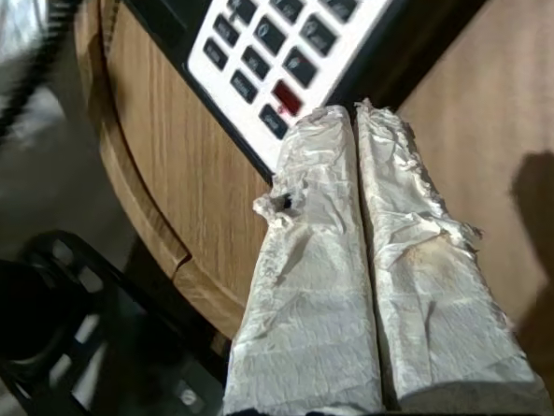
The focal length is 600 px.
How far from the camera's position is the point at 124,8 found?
1.179 feet

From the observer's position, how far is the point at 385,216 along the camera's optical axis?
9.3 centimetres

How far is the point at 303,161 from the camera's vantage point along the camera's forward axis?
103 mm

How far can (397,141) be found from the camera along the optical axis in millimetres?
107

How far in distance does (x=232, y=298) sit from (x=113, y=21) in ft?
0.617

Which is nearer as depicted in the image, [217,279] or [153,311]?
[217,279]

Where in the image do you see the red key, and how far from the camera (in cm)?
(288, 96), 23.2 cm

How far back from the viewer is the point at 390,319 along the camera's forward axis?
8.0cm

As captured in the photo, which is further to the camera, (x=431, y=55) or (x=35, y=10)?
(x=35, y=10)

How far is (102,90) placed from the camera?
0.376m

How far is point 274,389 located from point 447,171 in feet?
0.630

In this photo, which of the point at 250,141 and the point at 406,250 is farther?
the point at 250,141

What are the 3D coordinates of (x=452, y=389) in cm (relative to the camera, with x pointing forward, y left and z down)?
(7.2, -2.1, 2.1)

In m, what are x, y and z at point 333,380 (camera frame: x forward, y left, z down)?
(0.073, -0.007, 0.020)

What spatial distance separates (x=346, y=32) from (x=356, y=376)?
0.159 m

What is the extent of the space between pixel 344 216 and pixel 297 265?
12 mm

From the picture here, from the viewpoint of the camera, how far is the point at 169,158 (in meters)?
0.337

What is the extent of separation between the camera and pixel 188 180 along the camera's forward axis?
0.328 metres
